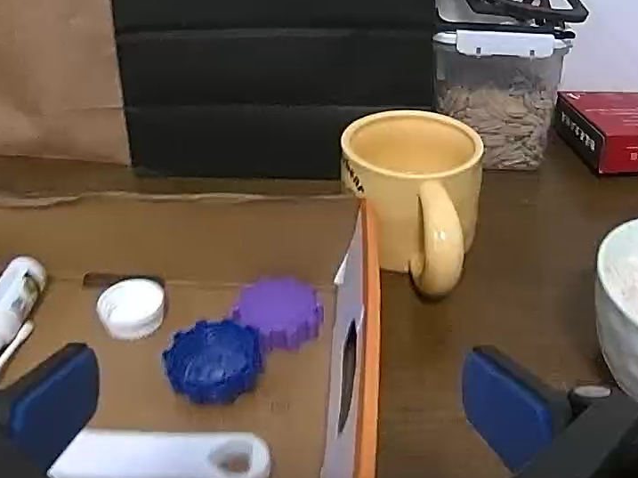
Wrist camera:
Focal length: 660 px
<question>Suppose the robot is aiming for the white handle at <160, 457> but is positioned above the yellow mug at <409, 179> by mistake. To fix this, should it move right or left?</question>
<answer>left</answer>
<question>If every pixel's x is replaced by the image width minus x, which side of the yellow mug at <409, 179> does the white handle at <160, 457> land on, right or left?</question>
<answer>right</answer>
